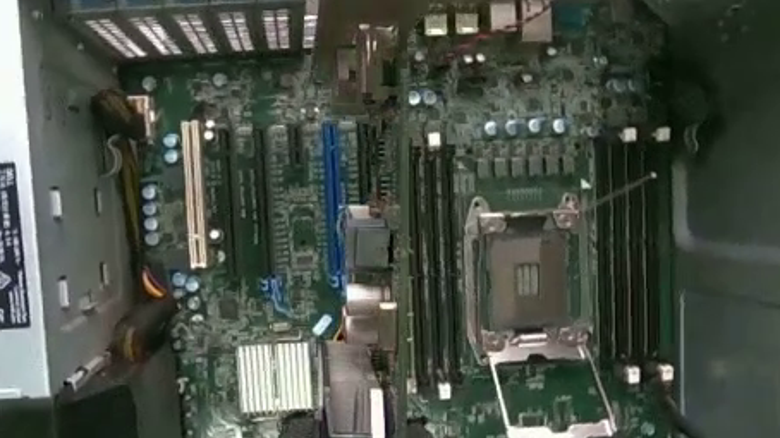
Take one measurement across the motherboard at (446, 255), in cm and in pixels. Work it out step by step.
Actual size ≈ 31.2 cm
Opposite edges: (153, 271), (666, 244)
Size in the image = √((666 − 153)² + (271 − 244)²) = 514 px
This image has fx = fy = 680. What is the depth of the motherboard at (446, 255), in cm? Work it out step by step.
Depth = focal length × actual size ÷ size in the image = 680 × 31.2 ÷ 514 = 41.3 cm
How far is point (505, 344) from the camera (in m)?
0.410
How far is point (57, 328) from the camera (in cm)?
27.8
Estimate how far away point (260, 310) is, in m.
0.409
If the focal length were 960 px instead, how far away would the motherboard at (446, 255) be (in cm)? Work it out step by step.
Depth = focal length × actual size ÷ size in the image = 960 × 31.2 ÷ 514 = 58.3 cm
